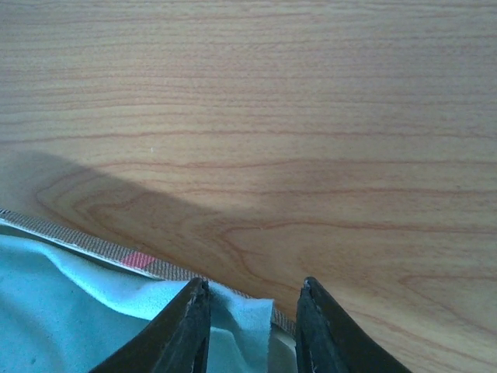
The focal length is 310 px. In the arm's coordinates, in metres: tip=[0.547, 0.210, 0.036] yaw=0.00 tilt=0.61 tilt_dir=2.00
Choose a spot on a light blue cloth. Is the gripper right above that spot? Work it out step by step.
Light blue cloth: at (70, 310)
Spot straight below the gripper: (268, 274)
Error right in the image ≈ -0.080 m
Error up in the image ≈ -0.016 m
Image right, in the arm's axes = (cos(yaw), sin(yaw)) = (cos(0.00), sin(0.00)) = (1.000, 0.000)
Image up, in the arm's axes = (-sin(yaw), cos(yaw)) = (0.000, 1.000)
Move = error right × image right + error up × image up = -0.080 × (1.000, 0.000) + (-0.016) × (0.000, 1.000) = (-0.080, -0.016) m
New position = tip + move = (0.547, 0.210) + (-0.080, -0.016) = (0.467, 0.194) m
Length of the move = √((-0.080)² + (-0.016)²) = 0.082 m
Lined up (within 0.02 m)? 0.082 ≥ 0.02, so no
